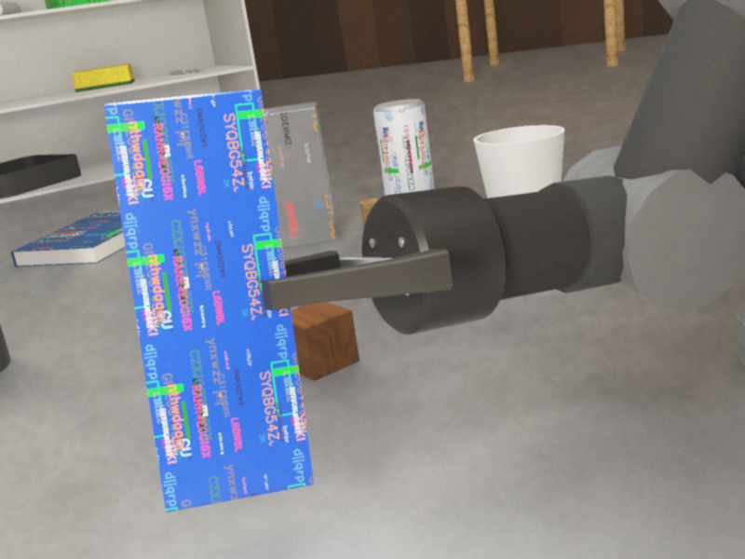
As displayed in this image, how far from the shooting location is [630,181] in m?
0.50

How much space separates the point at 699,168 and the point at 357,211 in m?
0.64

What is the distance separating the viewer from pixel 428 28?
10.081 ft

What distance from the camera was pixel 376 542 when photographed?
426mm

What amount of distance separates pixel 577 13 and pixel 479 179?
1.97 meters

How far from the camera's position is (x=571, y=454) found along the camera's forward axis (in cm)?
47.9

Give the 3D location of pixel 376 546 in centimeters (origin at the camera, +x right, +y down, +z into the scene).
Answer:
(0.2, 13.2, 42.4)

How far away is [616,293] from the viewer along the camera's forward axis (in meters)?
0.70

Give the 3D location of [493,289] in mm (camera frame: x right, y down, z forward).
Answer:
(63, 5, 449)

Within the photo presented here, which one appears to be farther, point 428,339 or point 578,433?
point 428,339

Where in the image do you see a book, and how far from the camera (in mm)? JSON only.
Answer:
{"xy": [75, 242], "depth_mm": 1058}

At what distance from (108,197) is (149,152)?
111.4cm

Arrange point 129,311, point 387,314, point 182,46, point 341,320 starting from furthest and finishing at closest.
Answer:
point 182,46, point 129,311, point 341,320, point 387,314

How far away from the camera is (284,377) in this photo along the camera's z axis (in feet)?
1.28

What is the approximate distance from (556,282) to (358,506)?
6.58 inches

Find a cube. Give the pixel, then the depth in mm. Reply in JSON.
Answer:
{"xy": [324, 339], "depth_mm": 617}

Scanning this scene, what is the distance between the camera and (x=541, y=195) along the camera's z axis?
1.603 feet

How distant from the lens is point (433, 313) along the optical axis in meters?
0.44

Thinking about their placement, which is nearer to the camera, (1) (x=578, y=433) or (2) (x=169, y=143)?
(2) (x=169, y=143)
